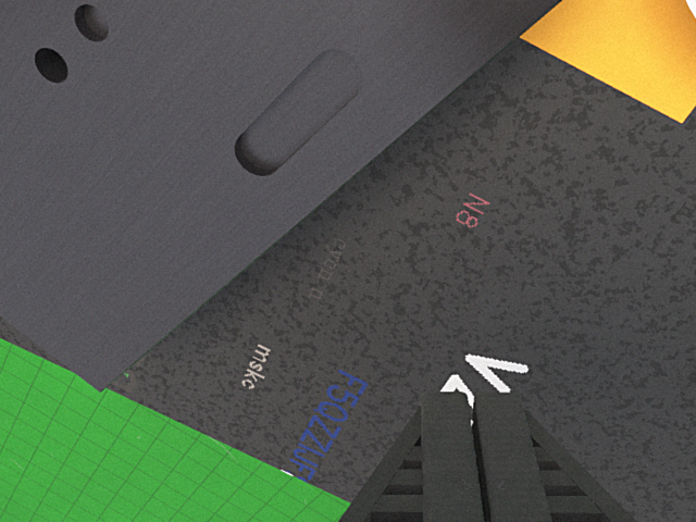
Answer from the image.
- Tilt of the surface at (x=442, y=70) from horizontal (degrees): 0°
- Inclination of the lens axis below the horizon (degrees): 51°
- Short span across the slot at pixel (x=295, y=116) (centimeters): 1 cm
